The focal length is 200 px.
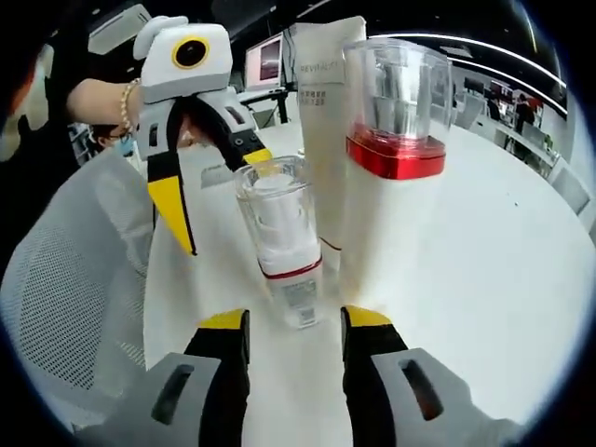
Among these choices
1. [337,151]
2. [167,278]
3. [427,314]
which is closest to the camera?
[337,151]

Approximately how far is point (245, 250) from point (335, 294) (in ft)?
0.357

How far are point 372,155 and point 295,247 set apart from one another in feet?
0.149

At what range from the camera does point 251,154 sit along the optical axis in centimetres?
12.8

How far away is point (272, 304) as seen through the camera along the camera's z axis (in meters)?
0.160

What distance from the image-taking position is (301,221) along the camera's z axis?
0.232ft

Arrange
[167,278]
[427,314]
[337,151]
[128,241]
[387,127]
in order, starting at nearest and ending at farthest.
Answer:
[387,127], [337,151], [427,314], [167,278], [128,241]

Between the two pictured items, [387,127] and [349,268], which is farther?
[349,268]

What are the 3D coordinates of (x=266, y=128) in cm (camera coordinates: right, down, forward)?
(-9.9, -33.5, 63.1)

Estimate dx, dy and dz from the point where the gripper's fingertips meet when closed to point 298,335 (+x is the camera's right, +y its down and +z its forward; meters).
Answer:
(-0.009, 0.031, 0.008)

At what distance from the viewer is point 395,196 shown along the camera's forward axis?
2.60 inches

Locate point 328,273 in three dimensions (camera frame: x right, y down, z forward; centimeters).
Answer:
(3.1, 4.5, 17.6)

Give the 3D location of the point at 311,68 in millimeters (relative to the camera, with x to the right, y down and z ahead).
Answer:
(10, -90, 88)

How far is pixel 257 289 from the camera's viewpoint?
17.3cm

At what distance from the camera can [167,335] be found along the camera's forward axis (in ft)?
0.450

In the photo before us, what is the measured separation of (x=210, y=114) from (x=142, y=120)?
0.058m

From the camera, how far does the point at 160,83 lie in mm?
94

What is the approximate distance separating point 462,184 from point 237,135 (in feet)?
1.200

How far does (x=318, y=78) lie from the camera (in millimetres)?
88

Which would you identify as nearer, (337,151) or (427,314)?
(337,151)

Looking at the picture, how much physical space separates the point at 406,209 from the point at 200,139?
17.5 centimetres

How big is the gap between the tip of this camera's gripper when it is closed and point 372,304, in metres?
0.046

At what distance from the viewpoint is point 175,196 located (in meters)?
0.105

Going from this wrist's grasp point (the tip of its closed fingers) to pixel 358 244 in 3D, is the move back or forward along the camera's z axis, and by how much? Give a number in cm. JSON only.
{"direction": "back", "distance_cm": 3.4}

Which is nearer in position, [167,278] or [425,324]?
[425,324]

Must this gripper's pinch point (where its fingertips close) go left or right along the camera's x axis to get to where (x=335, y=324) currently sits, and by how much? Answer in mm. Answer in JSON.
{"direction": "right", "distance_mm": 21}

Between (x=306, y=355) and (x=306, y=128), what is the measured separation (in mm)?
159
